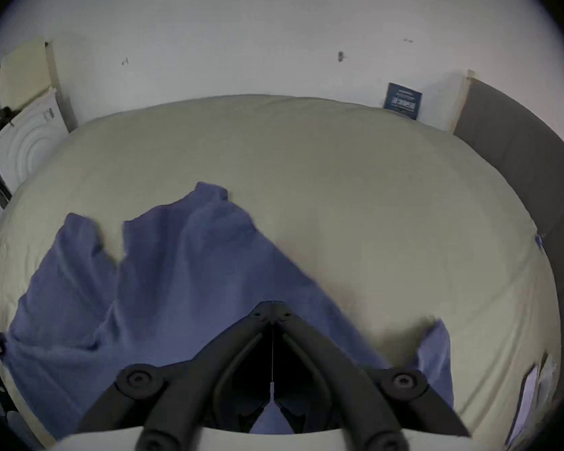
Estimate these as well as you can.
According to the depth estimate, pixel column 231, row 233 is 20.5 cm from the camera.
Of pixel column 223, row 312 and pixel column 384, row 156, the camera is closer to pixel column 223, row 312.
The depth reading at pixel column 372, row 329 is 14.6 cm.
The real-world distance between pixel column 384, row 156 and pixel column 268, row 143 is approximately 22.2 cm.
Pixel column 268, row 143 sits 32.2 cm from the camera.
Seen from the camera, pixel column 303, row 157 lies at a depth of 29.8 cm.
